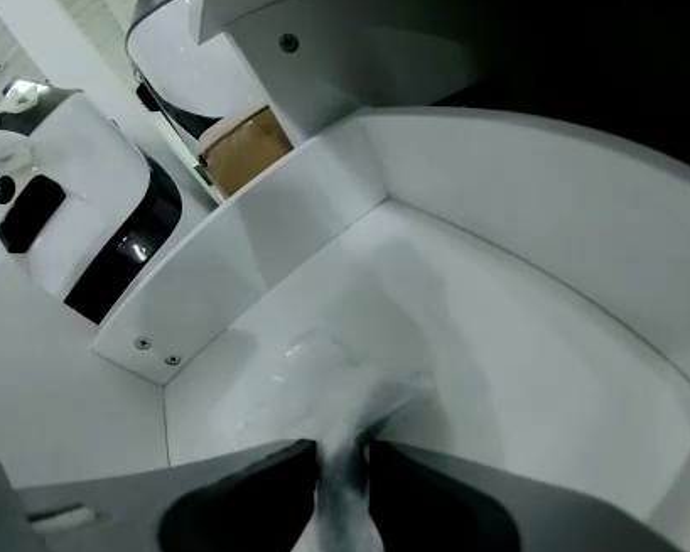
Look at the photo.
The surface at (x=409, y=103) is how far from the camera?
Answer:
232 mm.
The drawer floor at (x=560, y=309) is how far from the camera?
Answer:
112 mm.
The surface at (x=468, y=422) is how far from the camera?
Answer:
100 mm.
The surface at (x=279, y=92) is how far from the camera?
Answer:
177 mm.
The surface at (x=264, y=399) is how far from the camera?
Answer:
154 mm.
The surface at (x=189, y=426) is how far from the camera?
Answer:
165 mm.
